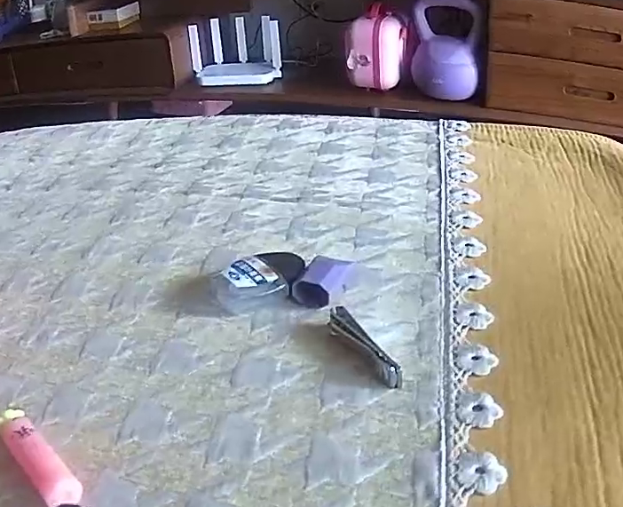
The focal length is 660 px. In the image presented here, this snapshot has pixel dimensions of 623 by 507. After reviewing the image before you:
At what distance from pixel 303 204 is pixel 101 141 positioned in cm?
23.7

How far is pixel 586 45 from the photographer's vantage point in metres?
1.41

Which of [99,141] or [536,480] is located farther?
[99,141]

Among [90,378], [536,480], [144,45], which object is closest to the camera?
[536,480]

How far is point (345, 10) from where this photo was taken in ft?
6.14

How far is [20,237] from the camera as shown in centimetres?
45.0

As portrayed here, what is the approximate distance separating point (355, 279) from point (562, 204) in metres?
0.18

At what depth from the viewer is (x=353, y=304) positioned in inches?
13.85

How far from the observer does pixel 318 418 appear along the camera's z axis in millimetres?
282

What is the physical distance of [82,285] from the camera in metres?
0.39

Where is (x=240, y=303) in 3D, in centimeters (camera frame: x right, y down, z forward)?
(-3.7, 2.6, 35.0)

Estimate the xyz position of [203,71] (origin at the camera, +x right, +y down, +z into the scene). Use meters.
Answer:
(-0.307, -0.532, 1.854)

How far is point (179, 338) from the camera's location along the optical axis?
0.34 metres

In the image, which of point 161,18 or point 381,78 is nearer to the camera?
point 381,78

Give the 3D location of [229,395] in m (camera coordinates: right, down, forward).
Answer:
(-0.038, 0.064, 0.297)

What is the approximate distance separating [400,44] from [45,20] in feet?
3.91

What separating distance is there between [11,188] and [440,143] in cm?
36.3

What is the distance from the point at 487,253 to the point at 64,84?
1.81m

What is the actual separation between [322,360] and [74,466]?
0.415ft

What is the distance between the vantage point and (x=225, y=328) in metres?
0.34

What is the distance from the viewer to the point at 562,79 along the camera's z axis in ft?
4.80

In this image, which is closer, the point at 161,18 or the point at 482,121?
the point at 482,121

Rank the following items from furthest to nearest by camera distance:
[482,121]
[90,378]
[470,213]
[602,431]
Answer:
[482,121] > [470,213] > [90,378] > [602,431]
